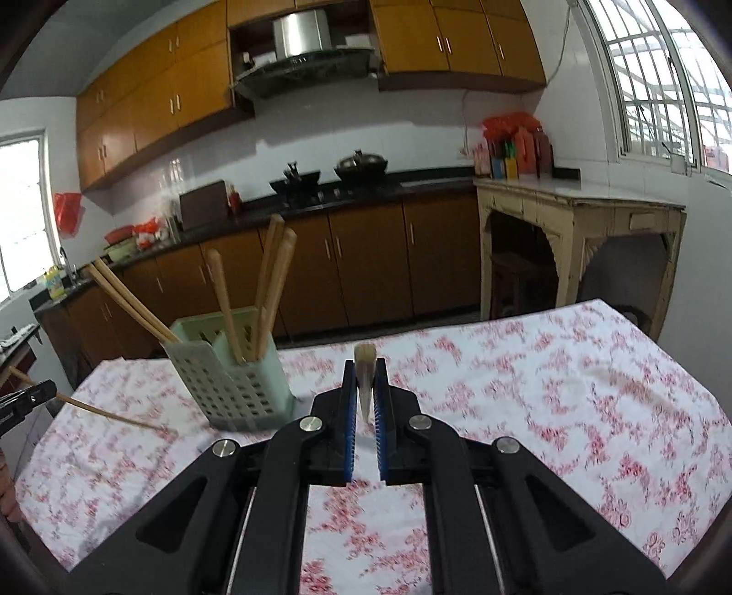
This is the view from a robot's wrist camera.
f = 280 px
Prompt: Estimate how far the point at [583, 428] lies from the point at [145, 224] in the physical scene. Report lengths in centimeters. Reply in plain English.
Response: Looks like 265.5 centimeters.

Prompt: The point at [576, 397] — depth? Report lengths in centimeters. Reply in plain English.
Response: 27.3 centimeters.

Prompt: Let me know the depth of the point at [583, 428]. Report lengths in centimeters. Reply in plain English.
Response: Depth: 22.8 centimeters.

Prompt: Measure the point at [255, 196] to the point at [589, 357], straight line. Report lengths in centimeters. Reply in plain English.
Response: Estimated: 204.2 centimeters.

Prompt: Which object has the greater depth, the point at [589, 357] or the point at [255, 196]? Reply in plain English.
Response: The point at [255, 196] is the more distant one.

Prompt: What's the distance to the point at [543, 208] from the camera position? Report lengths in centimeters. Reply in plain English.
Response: Looks like 74.0 centimeters.

